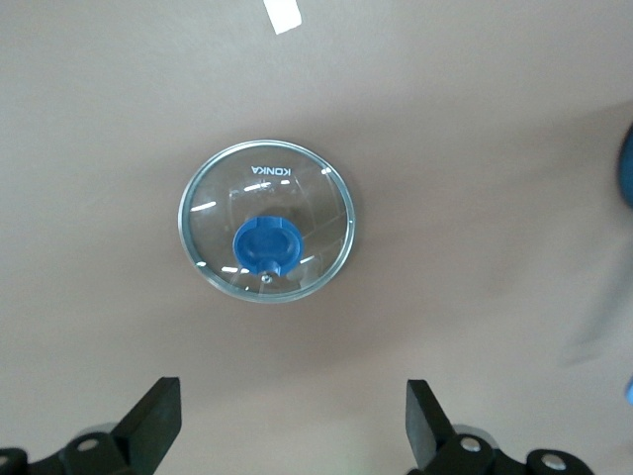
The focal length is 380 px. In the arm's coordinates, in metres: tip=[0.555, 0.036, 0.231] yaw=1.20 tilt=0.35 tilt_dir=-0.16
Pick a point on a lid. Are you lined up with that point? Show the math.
Lid: pixel (267, 222)
Spot straight below the gripper: (290, 223)
Offset right in the picture ≈ -0.020 m
Offset up in the picture ≈ 0.003 m
Picture right, in the arm's axes = (cos(yaw), sin(yaw)) = (cos(1.20), sin(1.20)) = (0.362, 0.932)
Picture up, in the arm's axes = (-sin(yaw), cos(yaw)) = (-0.932, 0.362)
Move = offset right × picture right + offset up × picture up = -0.020 × (0.362, 0.932) + 0.003 × (-0.932, 0.362) = (-0.010, -0.018) m
New position = tip + move = (0.555, 0.036) + (-0.010, -0.018) = (0.545, 0.018) m
Length of the move = √((-0.010)² + (-0.018)²) = 0.021 m
Lined up (within 0.02 m)? 0.021 ≥ 0.02, so no
